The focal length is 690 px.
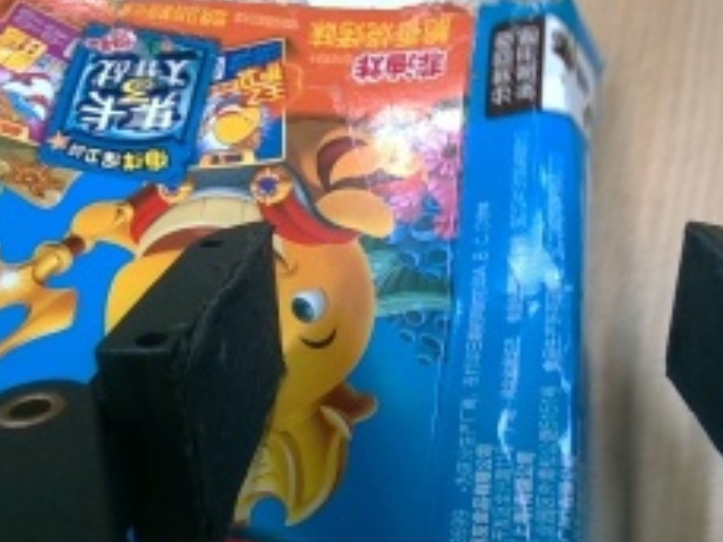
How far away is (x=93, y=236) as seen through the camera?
0.109m

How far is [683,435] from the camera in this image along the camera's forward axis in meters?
0.108

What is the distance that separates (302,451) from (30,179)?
0.210 ft

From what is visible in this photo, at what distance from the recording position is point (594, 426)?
11.1cm

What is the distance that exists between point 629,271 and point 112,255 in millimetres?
87

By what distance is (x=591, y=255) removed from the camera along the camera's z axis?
12.5 cm

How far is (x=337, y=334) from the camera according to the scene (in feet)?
0.309

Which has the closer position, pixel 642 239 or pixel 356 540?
pixel 356 540

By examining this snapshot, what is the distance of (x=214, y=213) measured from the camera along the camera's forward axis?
0.108 m

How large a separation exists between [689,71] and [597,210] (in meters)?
0.039

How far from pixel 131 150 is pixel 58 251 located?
0.066 feet

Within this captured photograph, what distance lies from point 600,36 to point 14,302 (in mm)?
123

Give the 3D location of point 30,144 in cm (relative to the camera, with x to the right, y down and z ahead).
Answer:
(-5.3, -2.0, 11.7)

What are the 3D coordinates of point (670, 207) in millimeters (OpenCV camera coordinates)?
(59, -12, 126)

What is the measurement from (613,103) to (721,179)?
0.088 ft

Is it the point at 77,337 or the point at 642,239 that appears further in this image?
the point at 642,239

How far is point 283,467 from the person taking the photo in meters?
0.086

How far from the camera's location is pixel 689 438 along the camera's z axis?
0.107m

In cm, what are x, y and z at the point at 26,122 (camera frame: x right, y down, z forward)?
(-5.4, -2.4, 11.9)

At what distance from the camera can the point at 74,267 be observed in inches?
4.19
